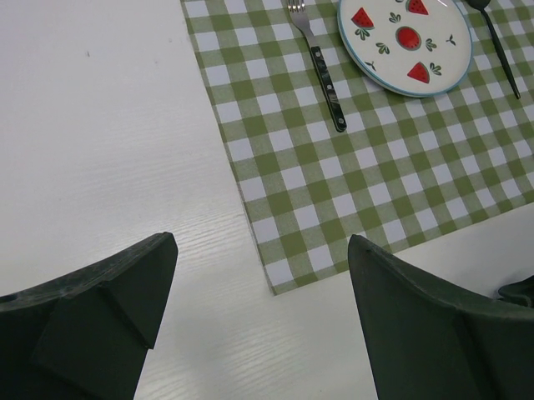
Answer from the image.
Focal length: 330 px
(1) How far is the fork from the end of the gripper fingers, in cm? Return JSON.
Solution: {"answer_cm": 33.6}
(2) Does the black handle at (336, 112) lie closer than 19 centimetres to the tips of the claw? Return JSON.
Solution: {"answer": false}
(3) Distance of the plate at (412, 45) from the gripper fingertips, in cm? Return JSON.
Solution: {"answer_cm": 43.8}
